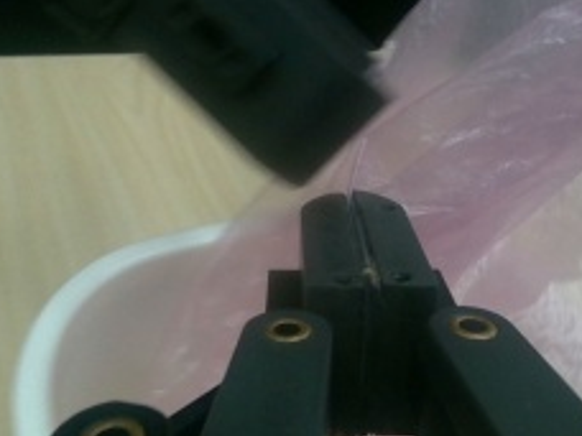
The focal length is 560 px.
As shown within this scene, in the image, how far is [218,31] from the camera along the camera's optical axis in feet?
0.295

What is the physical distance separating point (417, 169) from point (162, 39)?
66 mm

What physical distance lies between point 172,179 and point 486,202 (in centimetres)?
27.3

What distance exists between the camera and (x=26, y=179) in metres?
0.341

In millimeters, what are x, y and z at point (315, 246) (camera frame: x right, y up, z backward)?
(4, -4, -89)

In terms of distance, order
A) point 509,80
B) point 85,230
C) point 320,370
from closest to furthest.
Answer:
point 320,370, point 509,80, point 85,230

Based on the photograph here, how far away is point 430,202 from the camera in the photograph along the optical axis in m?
0.131

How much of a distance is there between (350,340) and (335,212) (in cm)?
3.0

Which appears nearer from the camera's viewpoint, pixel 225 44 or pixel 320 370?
pixel 320 370

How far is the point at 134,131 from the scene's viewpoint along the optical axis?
39.7 centimetres

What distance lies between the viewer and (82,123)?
1.276 ft

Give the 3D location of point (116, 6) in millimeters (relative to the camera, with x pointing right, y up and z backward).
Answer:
(-29, 35, -90)

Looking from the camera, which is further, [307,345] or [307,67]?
[307,67]

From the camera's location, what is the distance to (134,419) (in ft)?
0.192

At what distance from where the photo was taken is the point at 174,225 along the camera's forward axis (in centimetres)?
34.5

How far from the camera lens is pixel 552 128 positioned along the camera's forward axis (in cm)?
13.3

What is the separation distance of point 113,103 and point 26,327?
7.74 inches

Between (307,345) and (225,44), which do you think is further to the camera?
(225,44)

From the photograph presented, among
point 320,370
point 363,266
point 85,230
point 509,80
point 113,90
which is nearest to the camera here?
point 320,370

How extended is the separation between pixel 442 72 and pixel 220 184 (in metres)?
0.260

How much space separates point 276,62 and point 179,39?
0.016 m

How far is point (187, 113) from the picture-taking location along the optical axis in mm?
426

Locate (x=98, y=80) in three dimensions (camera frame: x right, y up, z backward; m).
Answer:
(-0.150, 0.108, -0.429)
